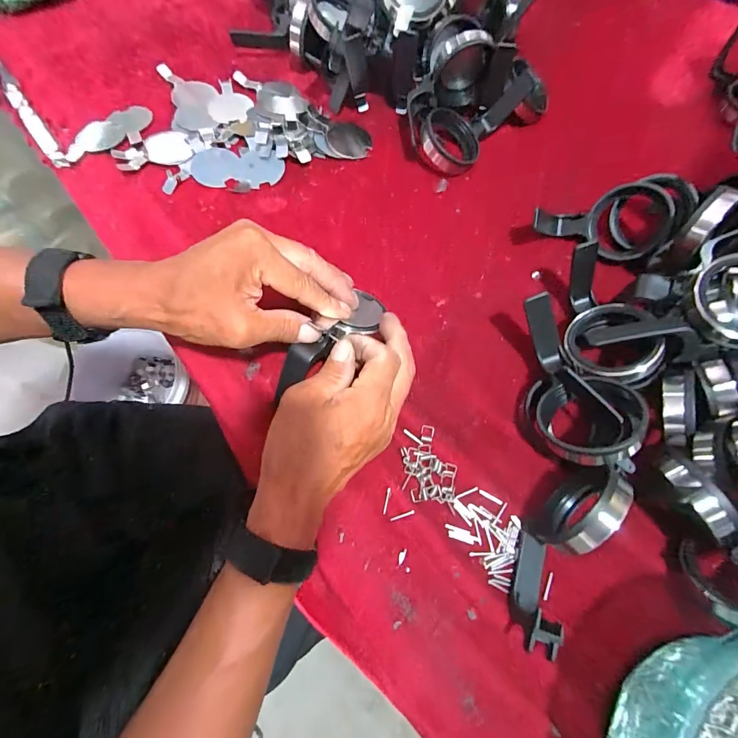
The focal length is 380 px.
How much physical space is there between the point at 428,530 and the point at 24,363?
1.53 m

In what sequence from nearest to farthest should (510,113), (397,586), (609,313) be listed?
(397,586) → (609,313) → (510,113)

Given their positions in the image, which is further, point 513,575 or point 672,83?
point 672,83

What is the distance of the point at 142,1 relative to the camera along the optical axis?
58.6 cm

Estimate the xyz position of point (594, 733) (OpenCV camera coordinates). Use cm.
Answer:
(15.2, 24.5, 25.3)

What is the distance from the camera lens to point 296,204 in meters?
0.43

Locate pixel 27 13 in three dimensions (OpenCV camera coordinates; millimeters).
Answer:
(-502, -523, 554)

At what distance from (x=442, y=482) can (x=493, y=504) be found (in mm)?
46

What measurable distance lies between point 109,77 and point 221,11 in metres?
0.20

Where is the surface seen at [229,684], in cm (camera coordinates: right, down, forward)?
(-8.0, 18.2, 21.7)

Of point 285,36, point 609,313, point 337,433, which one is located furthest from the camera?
point 285,36

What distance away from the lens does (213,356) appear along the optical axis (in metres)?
0.35

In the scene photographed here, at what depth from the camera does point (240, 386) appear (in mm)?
341

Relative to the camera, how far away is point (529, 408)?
0.33 m

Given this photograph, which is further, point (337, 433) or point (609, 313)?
point (609, 313)

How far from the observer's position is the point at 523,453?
32.3 centimetres

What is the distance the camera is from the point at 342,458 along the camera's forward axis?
256 millimetres

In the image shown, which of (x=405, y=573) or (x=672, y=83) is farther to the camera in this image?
(x=672, y=83)

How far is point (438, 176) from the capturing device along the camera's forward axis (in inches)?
17.64

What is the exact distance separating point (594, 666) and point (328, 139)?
0.56 meters

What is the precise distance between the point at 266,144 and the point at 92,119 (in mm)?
235

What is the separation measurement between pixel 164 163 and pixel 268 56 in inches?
9.07

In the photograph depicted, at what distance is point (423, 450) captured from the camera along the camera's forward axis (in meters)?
0.32
